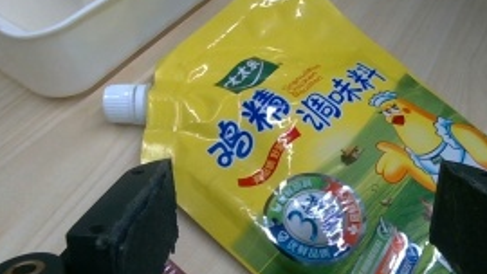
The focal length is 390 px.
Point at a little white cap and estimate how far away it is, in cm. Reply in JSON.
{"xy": [123, 105], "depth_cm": 19.3}
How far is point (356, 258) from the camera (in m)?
0.156
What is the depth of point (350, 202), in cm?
16.9
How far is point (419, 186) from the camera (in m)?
0.174
